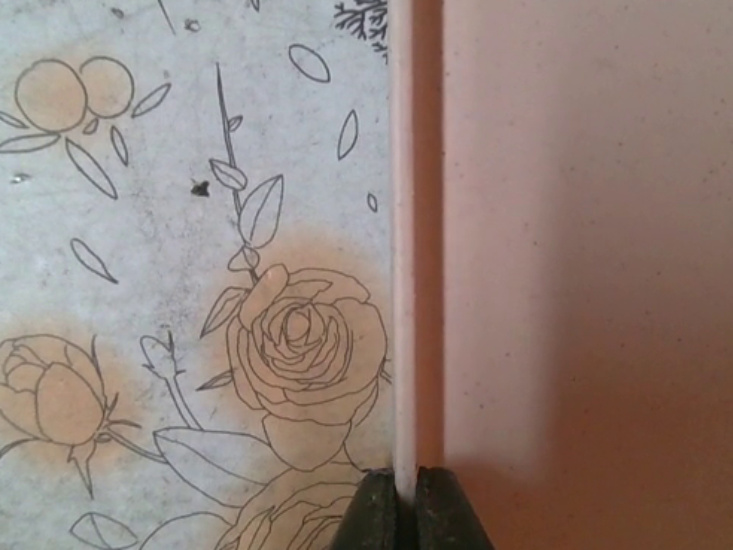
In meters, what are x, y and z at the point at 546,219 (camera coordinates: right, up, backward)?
(0.029, 0.009, -0.094)

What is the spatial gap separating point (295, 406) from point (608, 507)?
5.9 centimetres

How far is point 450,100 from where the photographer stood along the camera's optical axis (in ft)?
0.303

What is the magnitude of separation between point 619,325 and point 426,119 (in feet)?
0.155

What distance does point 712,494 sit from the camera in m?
0.101

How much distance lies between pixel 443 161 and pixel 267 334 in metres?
0.039

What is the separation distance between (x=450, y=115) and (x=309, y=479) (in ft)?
0.210

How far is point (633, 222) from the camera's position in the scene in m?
0.095

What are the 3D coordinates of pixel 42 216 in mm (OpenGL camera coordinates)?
(-48, 8, -88)

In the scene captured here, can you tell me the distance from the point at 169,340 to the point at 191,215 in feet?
0.065

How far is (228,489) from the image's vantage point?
0.095 meters

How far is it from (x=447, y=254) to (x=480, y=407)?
27 mm

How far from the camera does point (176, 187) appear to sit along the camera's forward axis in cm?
9.0

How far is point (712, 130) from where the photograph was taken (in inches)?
3.75

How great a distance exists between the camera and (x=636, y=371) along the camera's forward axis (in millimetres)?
98

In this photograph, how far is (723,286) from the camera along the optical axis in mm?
98

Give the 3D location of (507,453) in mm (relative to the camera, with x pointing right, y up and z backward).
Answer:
(24, -31, -98)

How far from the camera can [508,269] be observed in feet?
0.311
